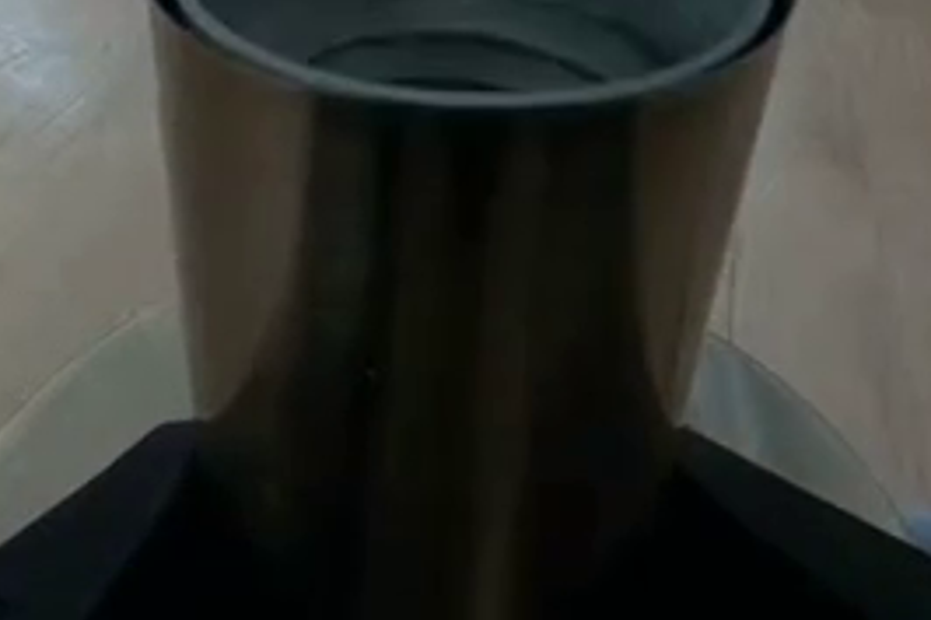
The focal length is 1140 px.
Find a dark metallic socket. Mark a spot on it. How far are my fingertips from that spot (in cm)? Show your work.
Where the fingertips would meet: at (421, 476), depth: about 11.0 cm
Dark metallic socket: at (460, 131), depth: about 6.6 cm
Forward = object depth - fingertip depth = 6.6 - 11.0 = -4.4 cm
Right of the fingertips: about -0.2 cm
Down from the fingertips: about -2.8 cm
Distance = sqrt(forward^2 + right^2 + down^2) = sqrt((-4.4)^2 + (-0.2)^2 + (-2.8)^2) = 5.2 cm
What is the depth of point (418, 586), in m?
0.089
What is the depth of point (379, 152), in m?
0.067
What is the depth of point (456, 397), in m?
0.078
